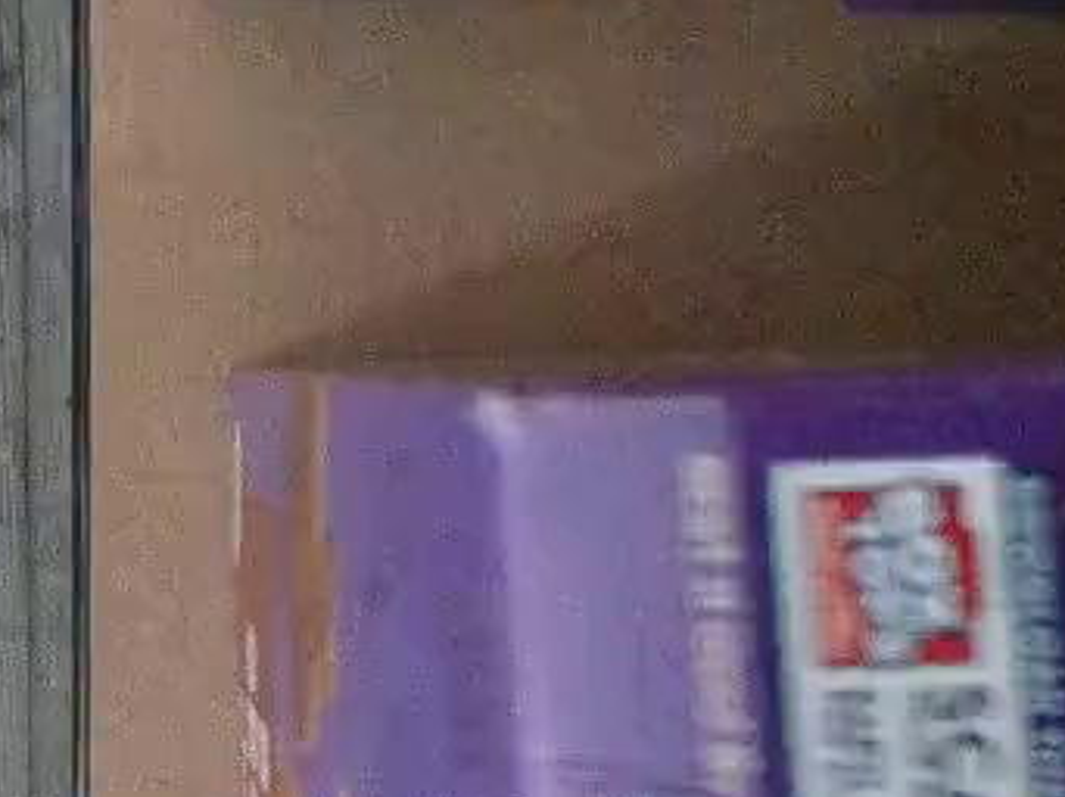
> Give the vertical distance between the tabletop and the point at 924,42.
Its height is 0 millimetres.
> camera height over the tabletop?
It's 302 millimetres up.
